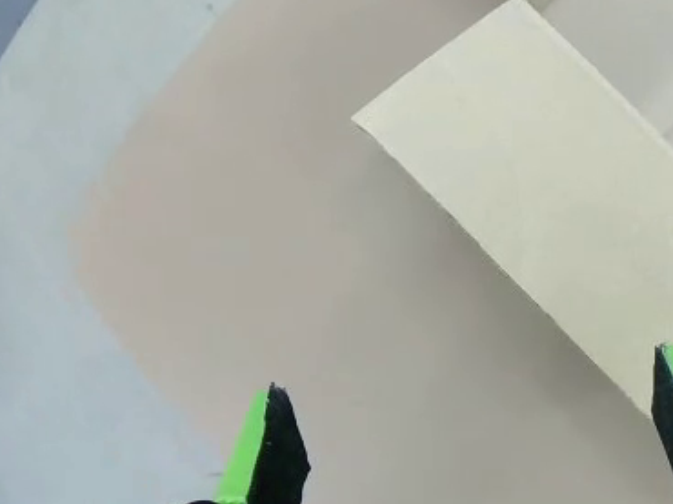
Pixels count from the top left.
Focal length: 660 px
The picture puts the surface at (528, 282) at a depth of 30.1 cm.
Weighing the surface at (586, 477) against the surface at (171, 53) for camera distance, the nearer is the surface at (586, 477).
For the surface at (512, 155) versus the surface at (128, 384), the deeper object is the surface at (128, 384).
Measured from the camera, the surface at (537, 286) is 30.1 cm away.
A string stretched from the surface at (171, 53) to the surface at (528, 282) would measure 145.2 cm.
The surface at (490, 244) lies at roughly 30.3 cm from the camera.
